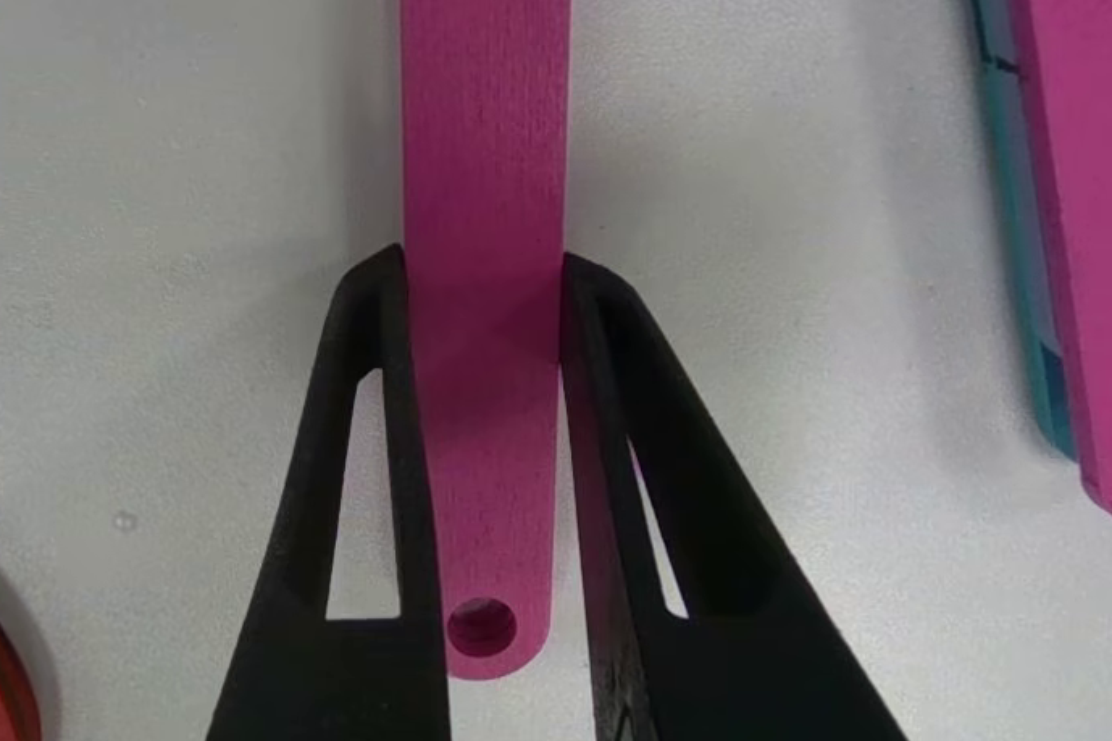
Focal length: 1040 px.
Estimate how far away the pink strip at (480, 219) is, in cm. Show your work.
True size ≈ 1.6 cm
Opposite edges: (405, 219), (562, 219)
Size in the image = 562 − 405 = 157 px
Distance = focal length × true size / size in the image = 1040 × 1.6 / 157 = 10.6 cm
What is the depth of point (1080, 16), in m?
0.10
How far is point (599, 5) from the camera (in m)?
0.11
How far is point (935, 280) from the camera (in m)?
0.13
